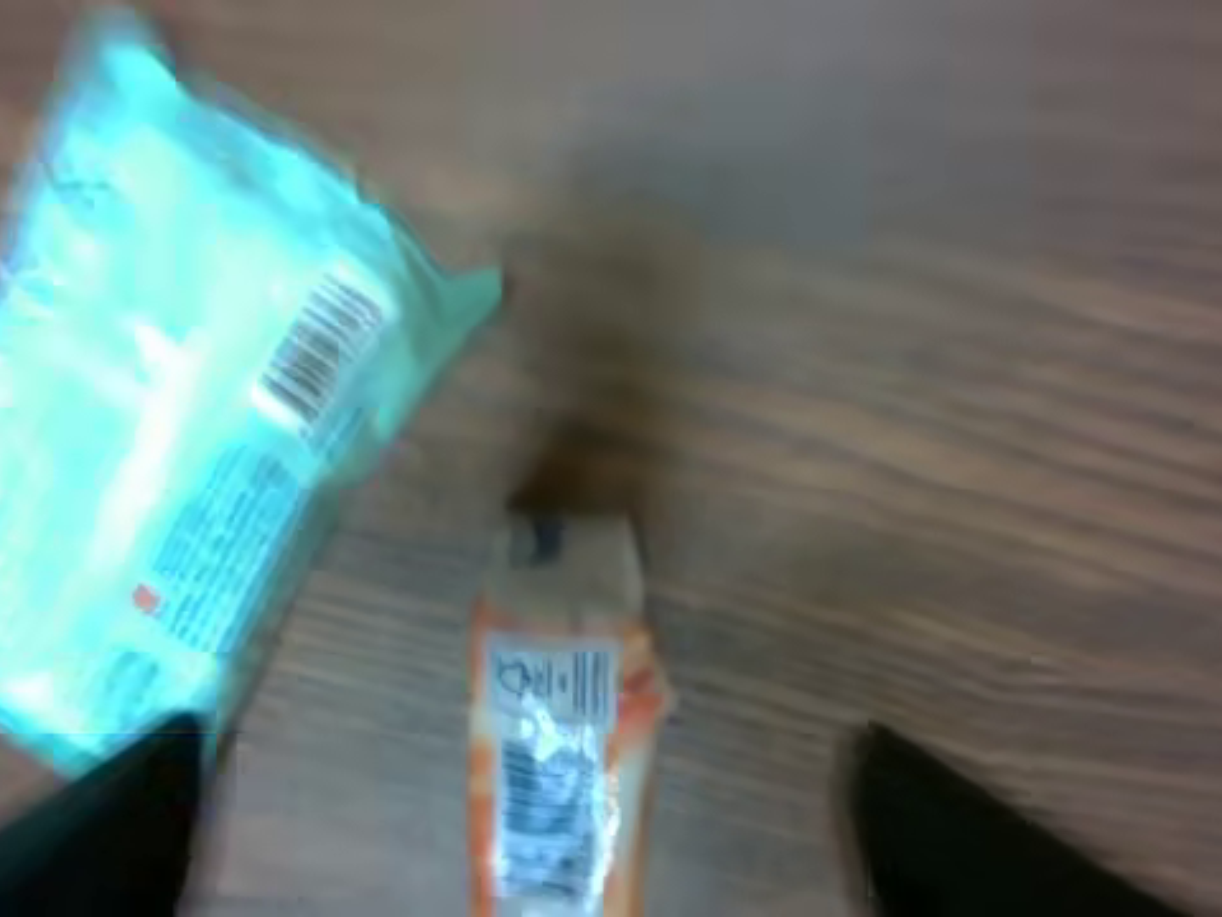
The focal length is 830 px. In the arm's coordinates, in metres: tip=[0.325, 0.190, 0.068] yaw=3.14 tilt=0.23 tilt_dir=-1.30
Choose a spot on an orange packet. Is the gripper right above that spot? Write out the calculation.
Orange packet: at (574, 696)
Spot straight below the gripper: (543, 677)
Error right in the picture ~ 0.005 m
Error up in the picture ~ -0.002 m
Picture right, in the arm's axes = (cos(yaw), sin(yaw)) = (cos(3.14), sin(3.14)) = (-1.000, 0.002)
Picture up, in the arm's axes = (-sin(yaw), cos(yaw)) = (-0.002, -1.000)
Move = error right * picture right + error up * picture up = 0.005 * (-1.000, 0.002) + (-0.002) * (-0.002, -1.000) = (-0.005, 0.002) m
Goal = tip + move = (0.325, 0.190) + (-0.005, 0.002) = (0.320, 0.192) m
Length of the move = sqrt((-0.005)**2 + 0.002**2) = 0.005 m
Lined up (within 0.02 m)? 0.005 < 0.02, so yes
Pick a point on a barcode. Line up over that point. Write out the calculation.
Barcode: at (329, 340)
Spot straight below the gripper: (543, 677)
Error right in the picture ~ -0.039 m
Error up in the picture ~ 0.044 m
Picture right, in the arm's axes = (cos(yaw), sin(yaw)) = (cos(3.14), sin(3.14)) = (-1.000, 0.002)
Picture up, in the arm's axes = (-sin(yaw), cos(yaw)) = (-0.002, -1.000)
Move = error right * picture right + error up * picture up = -0.039 * (-1.000, 0.002) + 0.044 * (-0.002, -1.000) = (0.039, -0.044) m
Goal = tip + move = (0.325, 0.190) + (0.039, -0.044) = (0.364, 0.146) m
Length of the move = sqrt(0.039**2 + (-0.044)**2) = 0.059 m
Already lined up (within 0.02 m)? 0.059 >= 0.02, so no
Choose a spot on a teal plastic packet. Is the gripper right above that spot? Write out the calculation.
Teal plastic packet: at (212, 327)
Spot straight below the gripper: (543, 677)
Error right in the picture ~ -0.059 m
Error up in the picture ~ 0.046 m
Picture right, in the arm's axes = (cos(yaw), sin(yaw)) = (cos(3.14), sin(3.14)) = (-1.000, 0.002)
Picture up, in the arm's axes = (-sin(yaw), cos(yaw)) = (-0.002, -1.000)
Move = error right * picture right + error up * picture up = -0.059 * (-1.000, 0.002) + 0.046 * (-0.002, -1.000) = (0.059, -0.046) m
Goal = tip + move = (0.325, 0.190) + (0.059, -0.046) = (0.384, 0.144) m
Length of the move = sqrt(0.059**2 + (-0.046)**2) = 0.075 m
Lined up (within 0.02 m)? 0.075 >= 0.02, so no
